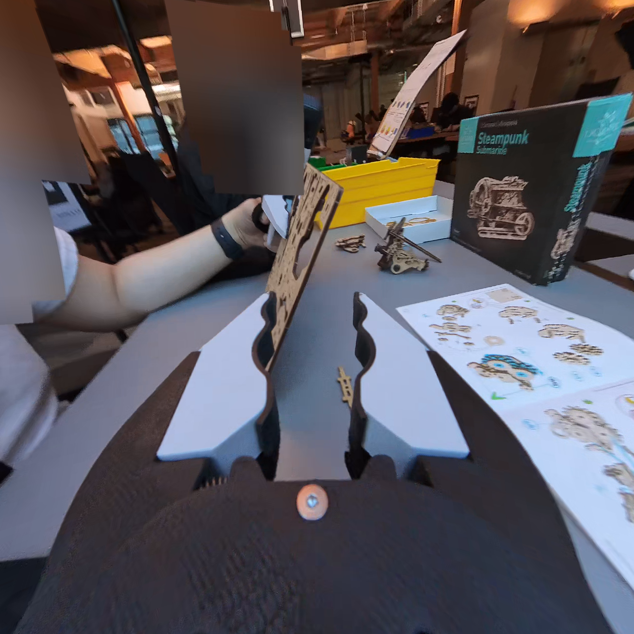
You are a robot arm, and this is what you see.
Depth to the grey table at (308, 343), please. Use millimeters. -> 285 mm
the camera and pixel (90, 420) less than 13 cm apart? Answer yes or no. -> No
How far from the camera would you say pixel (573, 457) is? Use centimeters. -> 15.5 cm
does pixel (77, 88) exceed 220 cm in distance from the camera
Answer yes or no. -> Yes
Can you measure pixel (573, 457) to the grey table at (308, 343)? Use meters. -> 0.212 m
